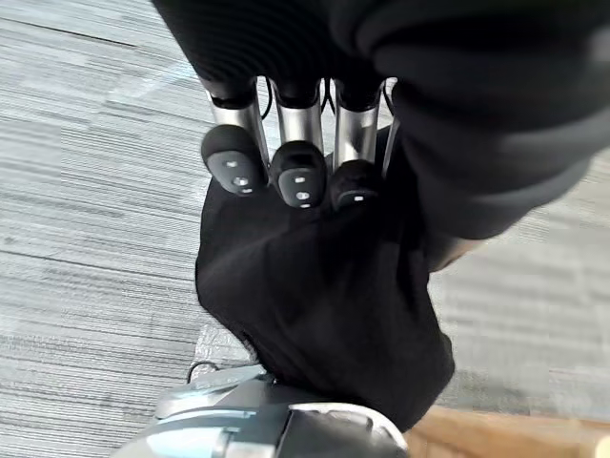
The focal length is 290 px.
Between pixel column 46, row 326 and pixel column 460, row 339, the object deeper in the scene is pixel column 460, row 339.
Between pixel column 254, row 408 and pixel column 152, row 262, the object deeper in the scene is pixel column 152, row 262.
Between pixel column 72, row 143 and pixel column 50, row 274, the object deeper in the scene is pixel column 72, row 143.
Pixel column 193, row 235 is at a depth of 24.3 inches.
